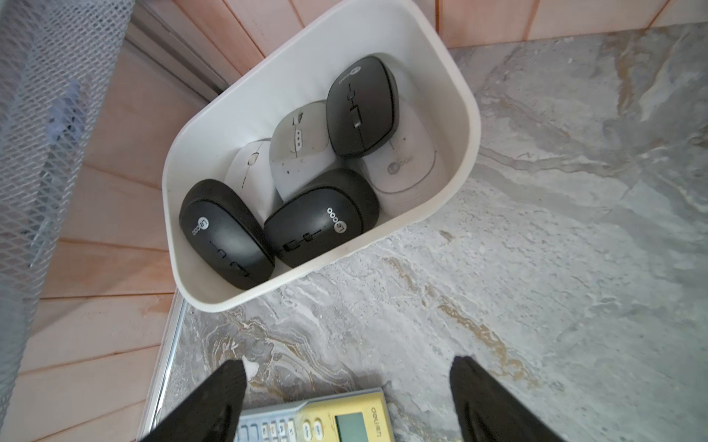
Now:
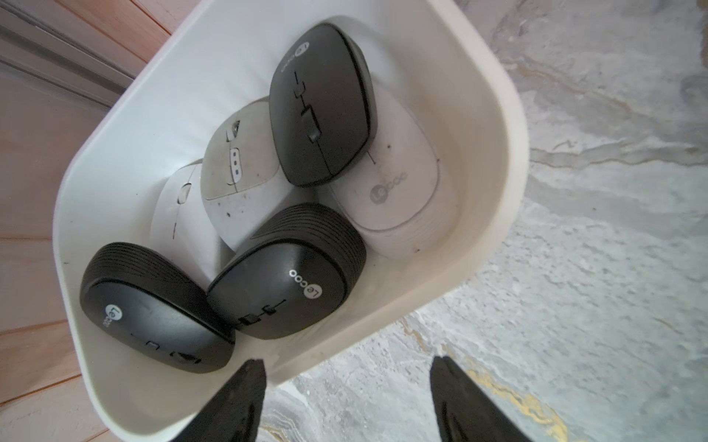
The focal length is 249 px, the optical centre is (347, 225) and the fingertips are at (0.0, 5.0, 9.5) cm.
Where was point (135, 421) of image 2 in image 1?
[203, 298]
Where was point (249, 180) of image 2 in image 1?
[306, 150]
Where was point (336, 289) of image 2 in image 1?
[356, 228]
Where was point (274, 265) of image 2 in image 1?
[318, 203]
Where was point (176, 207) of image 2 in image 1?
[246, 167]
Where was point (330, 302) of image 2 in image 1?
[350, 237]
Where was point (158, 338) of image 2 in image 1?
[227, 248]
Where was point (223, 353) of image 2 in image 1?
[265, 272]
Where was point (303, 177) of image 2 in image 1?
[345, 149]
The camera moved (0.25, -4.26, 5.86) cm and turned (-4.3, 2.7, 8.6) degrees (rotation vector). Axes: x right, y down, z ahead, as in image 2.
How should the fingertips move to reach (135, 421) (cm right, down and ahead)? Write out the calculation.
In image 1: (203, 298)
Lens distortion: small
Corrected for the turn = (203, 298) rotated by (4.3, -2.7, -8.6) degrees = (202, 301)
Disparity in y = 301 - 421 = -120 px
Pixels from centre = 301 - 225 = 76 px
Depth = (focal length * move down - pixels from centre * move ahead) / disparity = (249 * (-4.26) - 76 * 5.86) / (-120) = (-1060.74 - 445.36) / (-120) = -1506.1 / (-120) = 12.6 cm
Right of the camera ≈ -10.8 cm
Down from the camera ≈ 9.4 cm
Offset = (right, down, depth) - fingertips = (-10.8, 9.4, 12.6) - (0.0, 5.0, 9.5) = (-10.8, 4.4, 3.1) cm
Is that point where the fingertips would close? no
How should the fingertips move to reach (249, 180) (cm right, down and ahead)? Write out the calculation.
In image 1: (306, 150)
Lens distortion: small, but non-square pixels can throw off triangulation
Estimated depth ≈ 14.3 cm
Right of the camera ≈ -5.6 cm
Down from the camera ≈ -2.4 cm
Offset = (right, down, depth) - fingertips = (-5.6, -2.4, 14.3) - (0.0, 5.0, 9.5) = (-5.6, -7.4, 4.8) cm
Is that point where the fingertips would close? no
